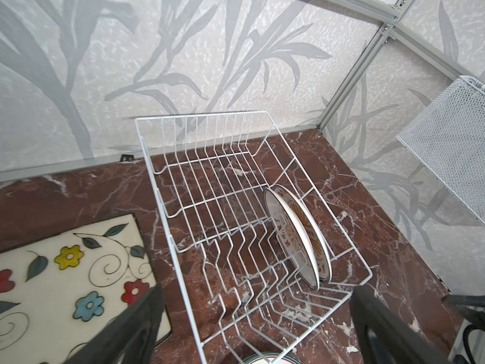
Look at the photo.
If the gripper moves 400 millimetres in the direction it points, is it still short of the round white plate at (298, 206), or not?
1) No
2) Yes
1)
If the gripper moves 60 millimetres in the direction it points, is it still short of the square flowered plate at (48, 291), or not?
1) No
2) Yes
2)
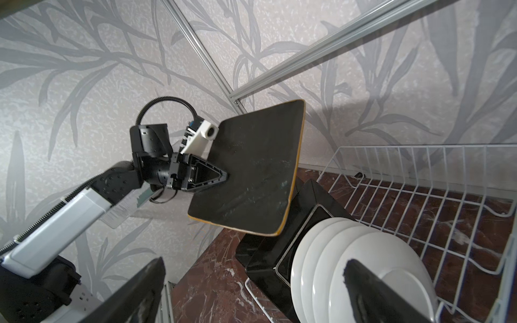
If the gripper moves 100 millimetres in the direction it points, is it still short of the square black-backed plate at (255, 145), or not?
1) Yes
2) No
1)
